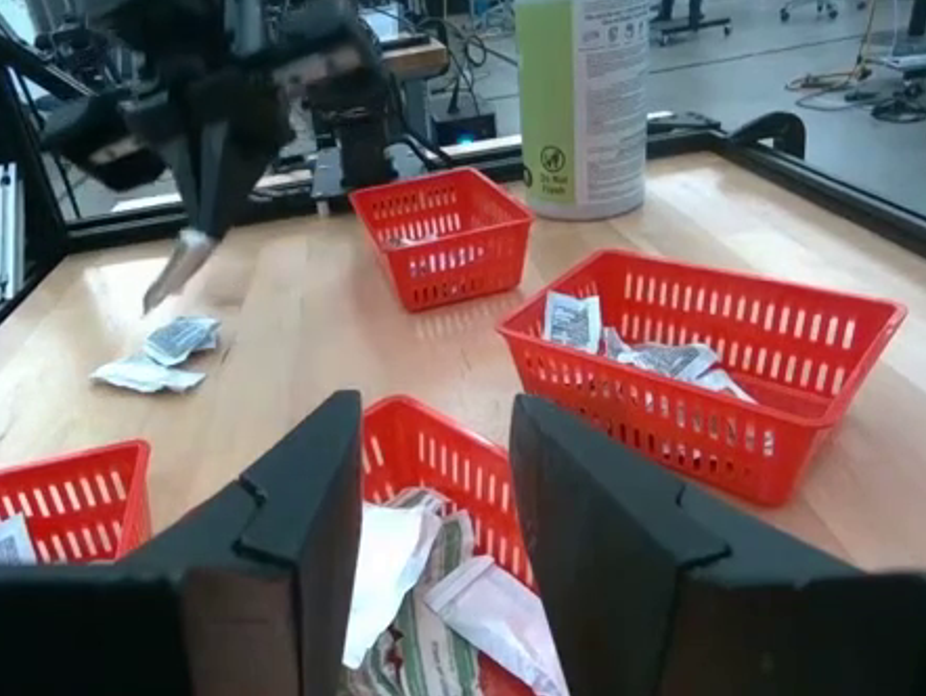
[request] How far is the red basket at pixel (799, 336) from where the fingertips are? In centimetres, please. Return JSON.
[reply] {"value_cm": 31.4}
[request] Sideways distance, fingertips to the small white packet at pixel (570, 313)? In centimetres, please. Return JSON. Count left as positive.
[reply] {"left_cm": -9.2}
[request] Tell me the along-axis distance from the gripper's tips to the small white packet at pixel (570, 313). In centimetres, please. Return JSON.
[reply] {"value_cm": 24.2}
